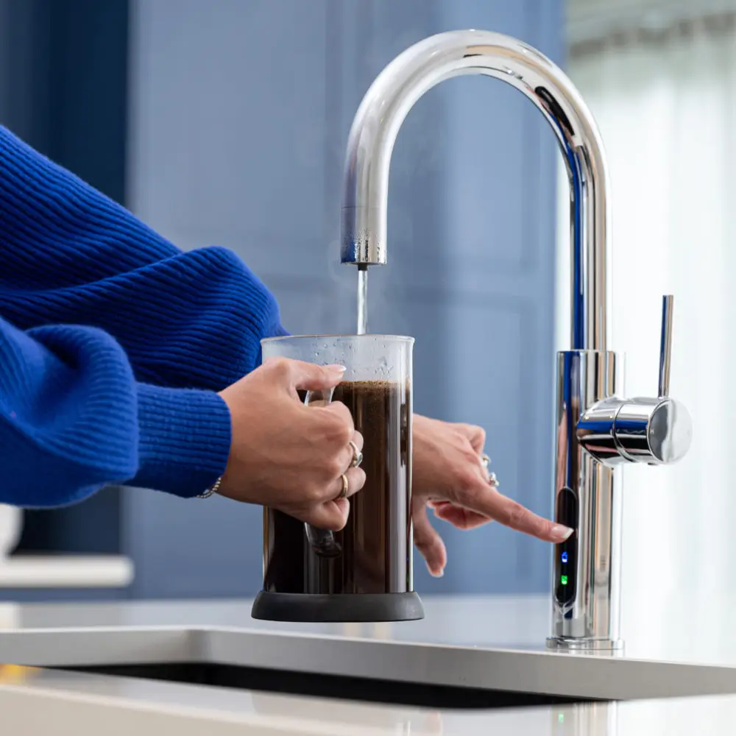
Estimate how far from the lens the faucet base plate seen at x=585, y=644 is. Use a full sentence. In this image, the depth of the faucet base plate seen at x=585, y=644 is roughly 4.2 feet.
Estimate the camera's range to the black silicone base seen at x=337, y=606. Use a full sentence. The camera sees the black silicone base seen at x=337, y=606 at a depth of 4.0 feet.
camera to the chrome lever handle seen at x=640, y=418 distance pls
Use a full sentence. The chrome lever handle seen at x=640, y=418 is at a depth of 4.1 feet.
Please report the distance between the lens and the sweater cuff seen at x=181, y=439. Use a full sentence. The sweater cuff seen at x=181, y=439 lies at roughly 4.0 feet from the camera.
